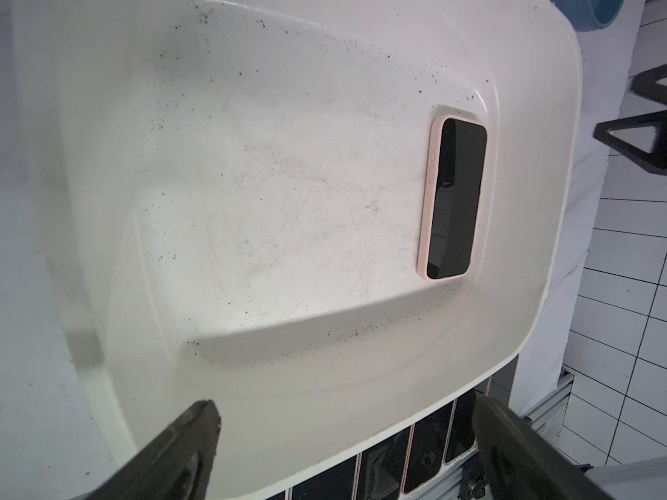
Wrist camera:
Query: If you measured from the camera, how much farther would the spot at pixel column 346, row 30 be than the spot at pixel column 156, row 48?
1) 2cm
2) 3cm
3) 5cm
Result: 3
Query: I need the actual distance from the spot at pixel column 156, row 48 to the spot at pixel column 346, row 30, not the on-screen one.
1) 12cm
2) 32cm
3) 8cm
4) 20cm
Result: 1
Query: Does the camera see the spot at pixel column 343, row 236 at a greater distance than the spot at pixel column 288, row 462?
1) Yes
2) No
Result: 1
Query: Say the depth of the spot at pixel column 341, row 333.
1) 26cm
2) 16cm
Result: 1
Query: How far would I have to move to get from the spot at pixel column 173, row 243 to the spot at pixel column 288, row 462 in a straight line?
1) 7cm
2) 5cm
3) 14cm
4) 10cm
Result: 3
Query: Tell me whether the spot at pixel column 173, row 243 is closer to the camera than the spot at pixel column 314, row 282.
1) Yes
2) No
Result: 1
